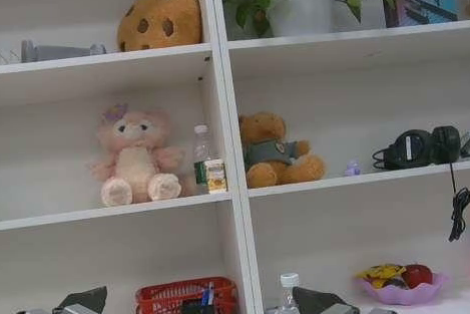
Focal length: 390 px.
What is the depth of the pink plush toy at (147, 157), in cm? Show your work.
Physical span ≈ 18.9 cm
Edge pixels: (108, 154), (181, 161)
Span in pixels = √((181 - 108)² + (161 - 154)²) = 73 px
Depth = focal length · physical span / span in pixels = 390 · 18.9 / 73 = 101.0 cm
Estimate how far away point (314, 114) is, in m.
1.163
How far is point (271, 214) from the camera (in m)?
1.148
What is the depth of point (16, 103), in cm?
108.0
